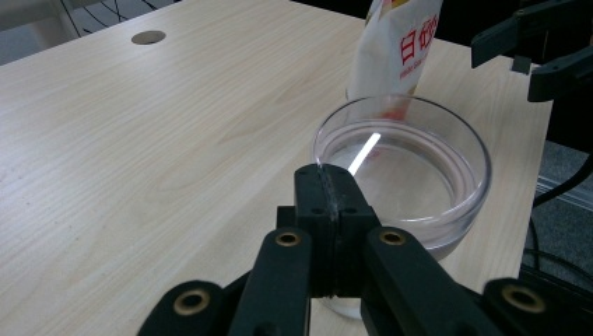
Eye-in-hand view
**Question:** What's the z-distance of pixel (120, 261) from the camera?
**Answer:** Roughly 20.1 cm from the viewpoint.

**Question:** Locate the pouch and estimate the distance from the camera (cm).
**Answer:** (399, 42), 18.7 cm

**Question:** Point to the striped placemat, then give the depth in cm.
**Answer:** This image doesn't seem to have a striped placemat in it.

